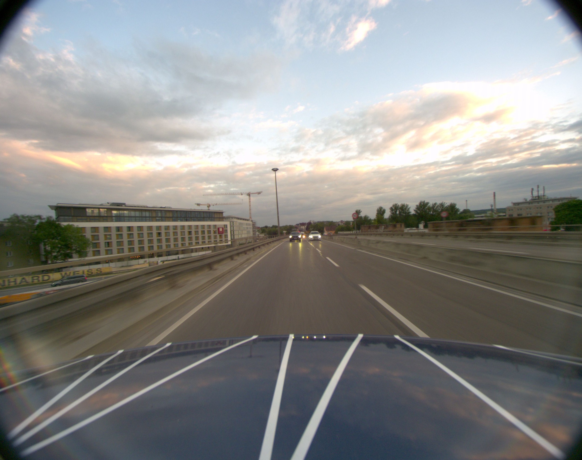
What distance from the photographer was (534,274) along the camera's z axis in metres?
4.99

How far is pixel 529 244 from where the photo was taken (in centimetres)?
1277

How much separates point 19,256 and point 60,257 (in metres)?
8.51

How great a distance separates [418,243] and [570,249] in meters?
8.67

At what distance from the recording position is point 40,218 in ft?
186

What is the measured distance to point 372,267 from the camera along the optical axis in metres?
8.84

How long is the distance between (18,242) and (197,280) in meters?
88.5

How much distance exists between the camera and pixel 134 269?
60.4m

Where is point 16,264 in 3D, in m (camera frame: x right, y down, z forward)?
(-75.52, 8.73, 55.93)

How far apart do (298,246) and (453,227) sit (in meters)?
17.2

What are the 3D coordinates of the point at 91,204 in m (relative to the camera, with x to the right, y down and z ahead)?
(-75.56, -10.39, 76.84)

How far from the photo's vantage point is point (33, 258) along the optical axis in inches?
2357

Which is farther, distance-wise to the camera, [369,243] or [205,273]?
[369,243]

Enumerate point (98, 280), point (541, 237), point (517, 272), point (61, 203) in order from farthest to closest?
point (61, 203) > point (98, 280) > point (541, 237) > point (517, 272)

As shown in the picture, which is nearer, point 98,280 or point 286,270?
point 286,270

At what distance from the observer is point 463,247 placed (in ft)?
44.9

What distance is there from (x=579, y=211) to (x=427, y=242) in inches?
4364

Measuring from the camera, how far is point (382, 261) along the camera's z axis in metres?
10.2

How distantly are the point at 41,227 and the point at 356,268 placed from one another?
298ft

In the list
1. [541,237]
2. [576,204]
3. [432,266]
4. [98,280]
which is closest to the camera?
[432,266]

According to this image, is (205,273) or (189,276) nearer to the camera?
(189,276)

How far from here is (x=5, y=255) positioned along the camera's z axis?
53766mm

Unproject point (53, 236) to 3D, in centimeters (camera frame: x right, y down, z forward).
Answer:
(-6530, 105, 5597)
